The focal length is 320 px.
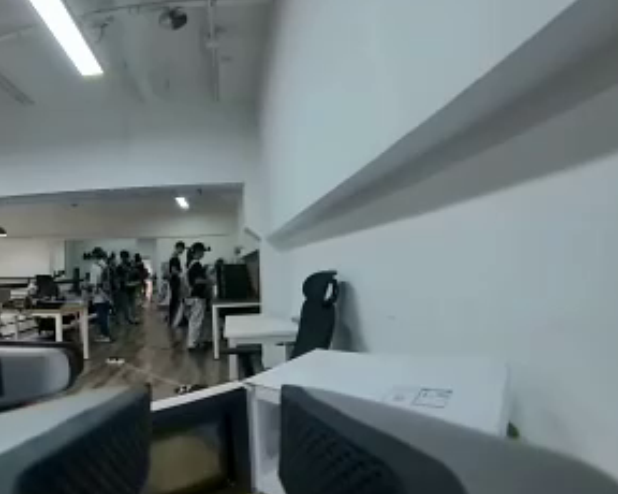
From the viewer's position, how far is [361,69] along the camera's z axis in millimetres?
968

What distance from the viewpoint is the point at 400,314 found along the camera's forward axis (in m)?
1.221

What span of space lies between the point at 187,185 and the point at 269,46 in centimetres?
178.0

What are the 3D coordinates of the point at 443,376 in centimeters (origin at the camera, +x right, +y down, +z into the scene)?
(24.2, 22.4, 56.5)

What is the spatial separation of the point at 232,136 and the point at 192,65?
97.4cm

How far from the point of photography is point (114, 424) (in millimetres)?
71

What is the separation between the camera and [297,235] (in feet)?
9.029

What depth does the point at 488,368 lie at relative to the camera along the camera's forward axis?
579mm

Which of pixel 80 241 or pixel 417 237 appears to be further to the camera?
pixel 80 241

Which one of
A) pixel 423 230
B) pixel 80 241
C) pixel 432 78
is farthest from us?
pixel 80 241

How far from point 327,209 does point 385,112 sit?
3.297 ft

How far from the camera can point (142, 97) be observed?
10.617 ft

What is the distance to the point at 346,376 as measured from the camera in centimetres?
61.6

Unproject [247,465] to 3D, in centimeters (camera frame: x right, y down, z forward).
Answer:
(-9.9, 43.6, 57.8)

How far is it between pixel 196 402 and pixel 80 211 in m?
4.445

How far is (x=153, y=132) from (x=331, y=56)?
2.914 m

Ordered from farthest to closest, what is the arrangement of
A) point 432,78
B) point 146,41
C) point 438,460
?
point 146,41
point 432,78
point 438,460

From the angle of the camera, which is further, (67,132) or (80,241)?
(80,241)

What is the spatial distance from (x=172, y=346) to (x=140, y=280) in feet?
3.467

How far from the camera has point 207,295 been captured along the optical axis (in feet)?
14.400

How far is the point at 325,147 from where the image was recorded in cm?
140.4

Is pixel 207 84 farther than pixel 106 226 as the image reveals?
No

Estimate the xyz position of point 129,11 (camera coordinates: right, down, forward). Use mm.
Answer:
(-1274, -1856, 1884)
